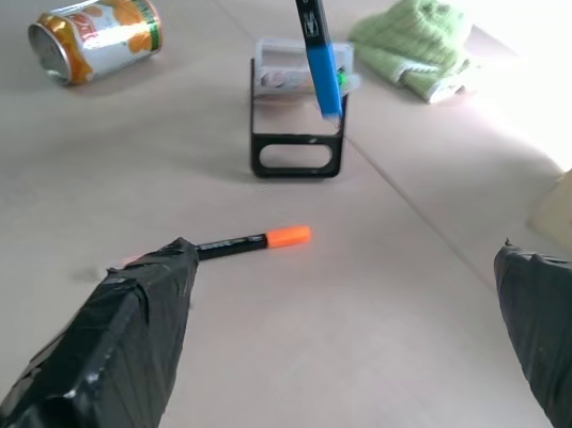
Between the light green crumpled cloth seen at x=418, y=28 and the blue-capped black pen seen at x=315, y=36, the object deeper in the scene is the light green crumpled cloth.
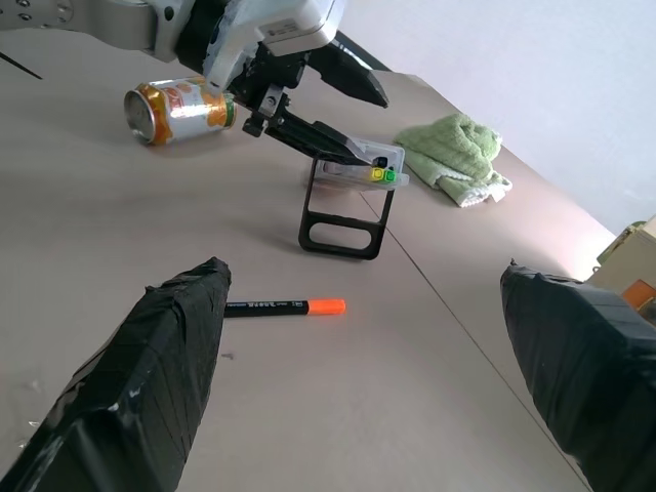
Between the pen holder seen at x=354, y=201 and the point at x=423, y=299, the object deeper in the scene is the pen holder seen at x=354, y=201.
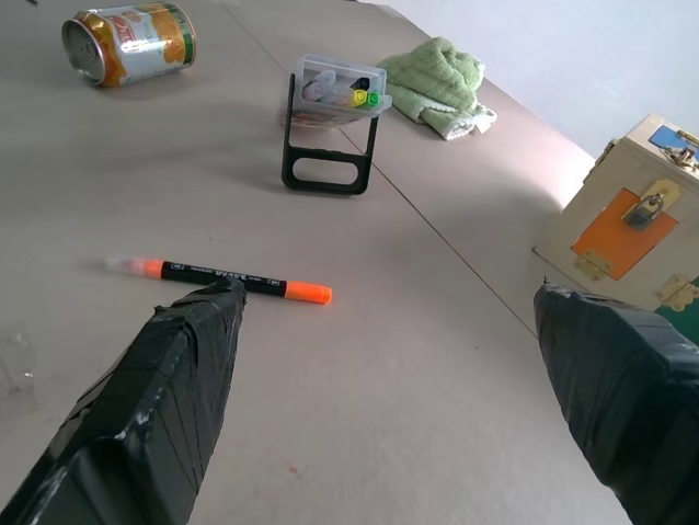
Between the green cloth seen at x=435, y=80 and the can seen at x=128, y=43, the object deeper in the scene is the green cloth.
